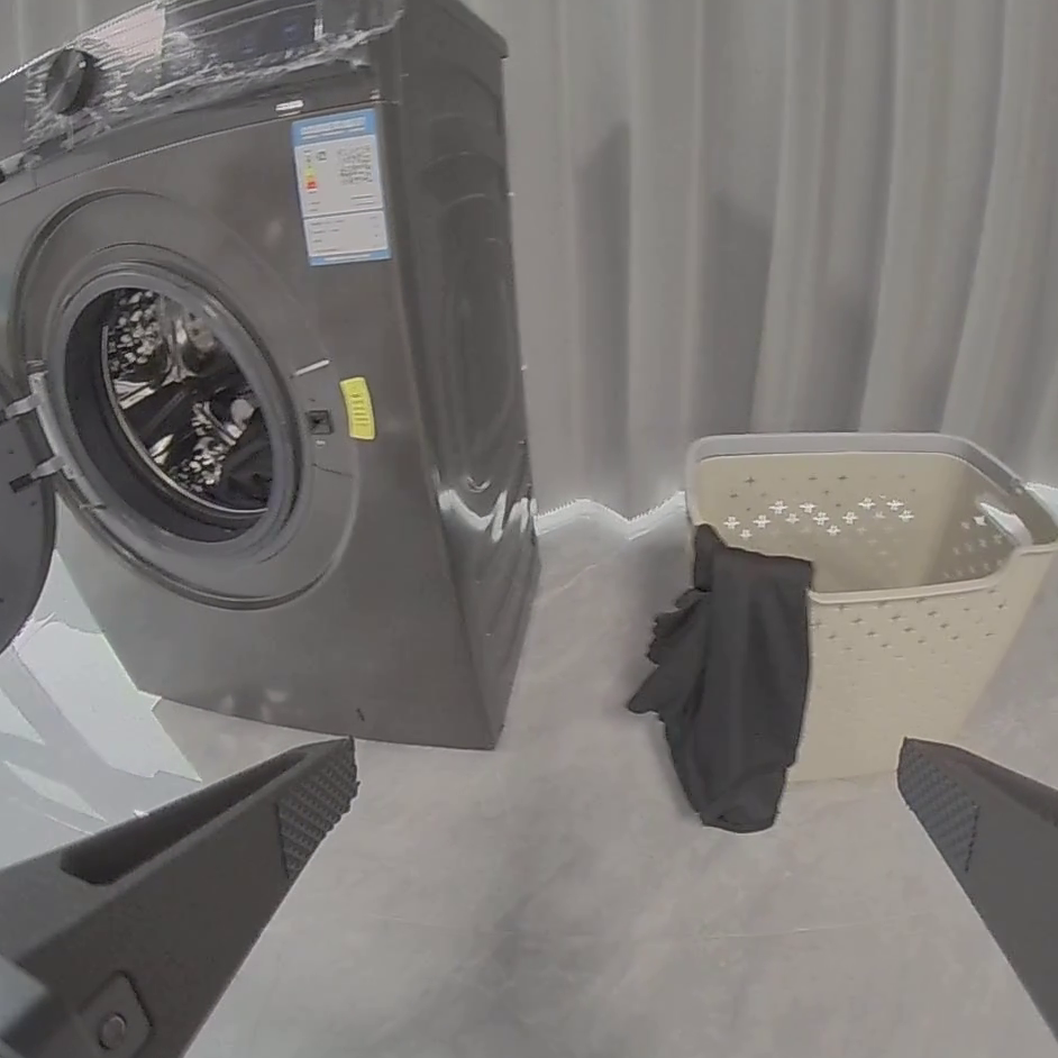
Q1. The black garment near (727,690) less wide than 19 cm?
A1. Yep

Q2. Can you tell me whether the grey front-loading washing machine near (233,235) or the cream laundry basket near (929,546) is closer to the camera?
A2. The grey front-loading washing machine

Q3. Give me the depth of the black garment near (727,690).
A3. Around 0.474 m

